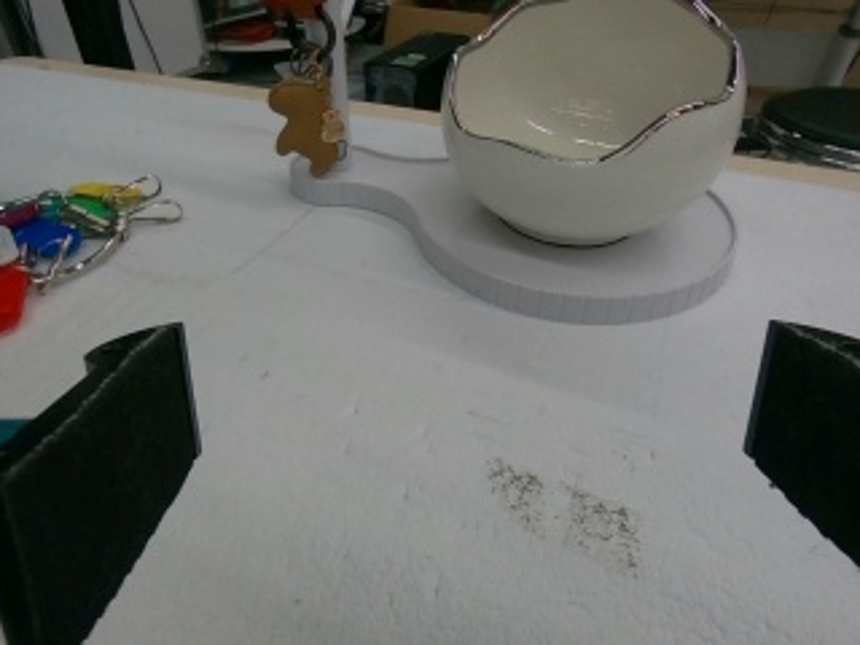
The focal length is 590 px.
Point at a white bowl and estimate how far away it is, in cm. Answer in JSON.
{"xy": [595, 87], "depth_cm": 30.9}
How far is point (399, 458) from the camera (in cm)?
20.6
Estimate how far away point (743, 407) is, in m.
0.222
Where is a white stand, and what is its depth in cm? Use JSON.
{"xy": [632, 280], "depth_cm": 26.4}
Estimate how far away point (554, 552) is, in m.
0.177
